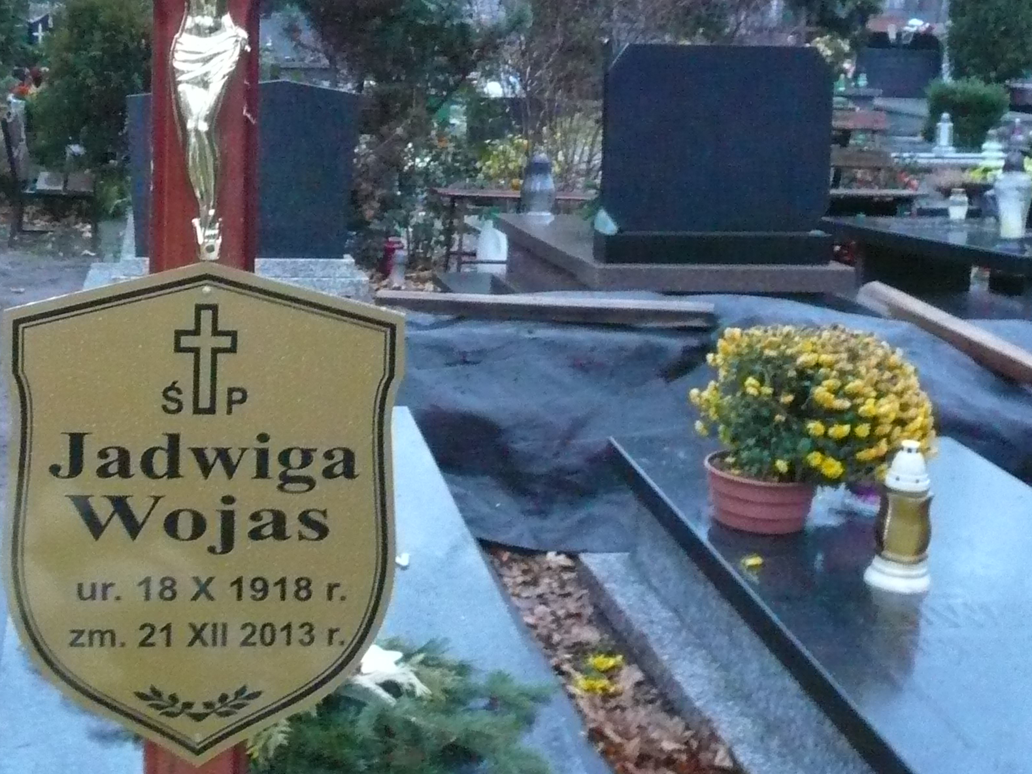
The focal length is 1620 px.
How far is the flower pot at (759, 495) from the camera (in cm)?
315.1
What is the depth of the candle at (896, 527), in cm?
280.4
